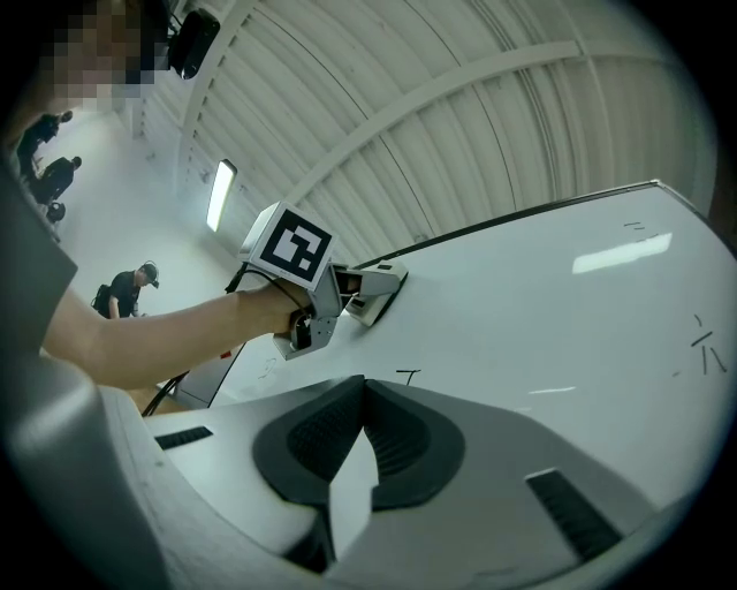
The camera's distance to the spot at (479,202) comes out to 114.7 cm.
The distance of the spot at (517,356) from the spot at (328,193) is about 174.4 cm.
In this photo, of the spot at (328,193) and the spot at (517,356), the one closer to the camera is the spot at (517,356).
The spot at (420,269) and the spot at (420,203) are 130.0 cm apart.
Relative to the spot at (420,203), the spot at (230,262) is further back by 111.2 cm.
The spot at (420,269) appears at a camera distance of 27.8 cm.
